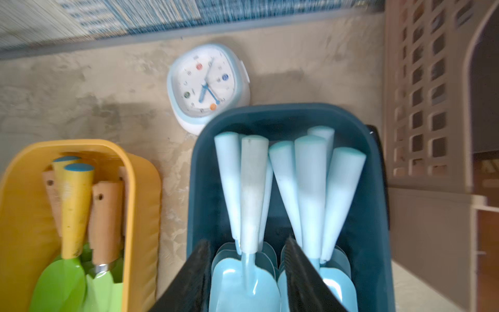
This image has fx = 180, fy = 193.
the dark blue plastic bin at (374, 216) offset from the jaw tips along pointing direction:
4.7 cm
left or right from the gripper to the dark blue plastic bin at (374, 216):
right
